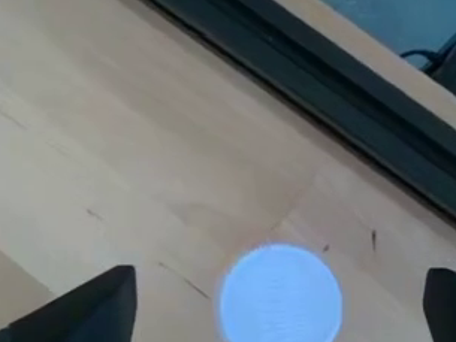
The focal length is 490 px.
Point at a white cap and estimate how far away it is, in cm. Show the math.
Location: (278, 299)
Edge pixels: (219, 306), (341, 306)
Span in the image = 341 − 219 = 122 px
Physical span ≈ 2.6 cm
Depth = focal length × physical span / span in the image = 490 × 2.6 / 122 = 10.4 cm
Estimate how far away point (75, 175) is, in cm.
16.9
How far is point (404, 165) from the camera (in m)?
0.151
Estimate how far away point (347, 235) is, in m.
0.163
